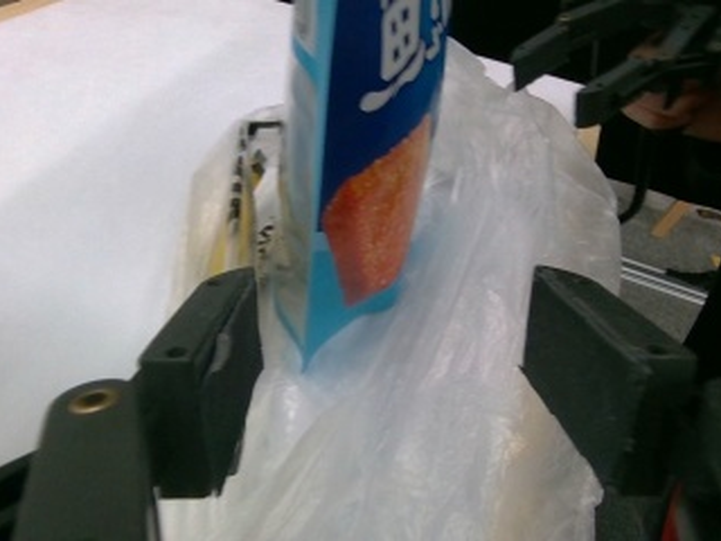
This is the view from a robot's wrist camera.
Estimate the distance from the camera to the spot at pixel (476, 161). Measure in centimeters.
Answer:
31.6 centimetres.
Which lies at the greater depth: the spot at pixel (215, 433) or the spot at pixel (336, 465)?
Answer:
The spot at pixel (336, 465) sits farther back.
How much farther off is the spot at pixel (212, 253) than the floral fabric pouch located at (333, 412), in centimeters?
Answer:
The camera can't see the floral fabric pouch from here.
Give a pixel on any pouch, and its distance along the optical axis in centimeters.
Answer:
(366, 145), 16.2 centimetres
